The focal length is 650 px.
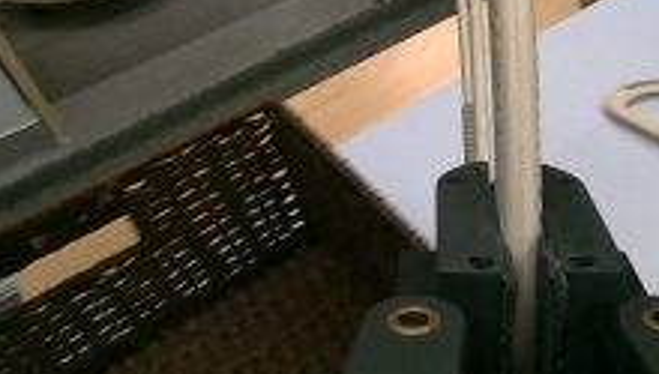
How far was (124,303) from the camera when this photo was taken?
37.9 centimetres

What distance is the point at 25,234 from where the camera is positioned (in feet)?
1.06

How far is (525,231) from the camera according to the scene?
86 mm

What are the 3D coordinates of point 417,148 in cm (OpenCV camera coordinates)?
(6.6, -2.9, 47.6)

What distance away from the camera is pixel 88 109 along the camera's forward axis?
5.185 feet

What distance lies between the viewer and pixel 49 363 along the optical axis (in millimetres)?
376

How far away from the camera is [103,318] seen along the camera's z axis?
378 millimetres

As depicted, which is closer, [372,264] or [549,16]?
[372,264]

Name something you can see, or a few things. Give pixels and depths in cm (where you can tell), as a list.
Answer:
- basket [28, 315]: 35.4 cm
- cream hanger [513, 91]

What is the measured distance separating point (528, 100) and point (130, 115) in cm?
153.5

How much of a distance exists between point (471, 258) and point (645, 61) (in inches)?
19.50

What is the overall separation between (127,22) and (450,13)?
0.85 meters

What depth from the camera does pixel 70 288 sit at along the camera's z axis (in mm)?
358

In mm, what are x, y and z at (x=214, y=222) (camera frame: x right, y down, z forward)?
(-62, 20, 381)

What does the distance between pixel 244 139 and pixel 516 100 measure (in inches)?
11.09

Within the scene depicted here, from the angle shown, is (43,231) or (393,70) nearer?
(43,231)

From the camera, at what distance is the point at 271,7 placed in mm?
1755

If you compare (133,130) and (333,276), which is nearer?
(333,276)
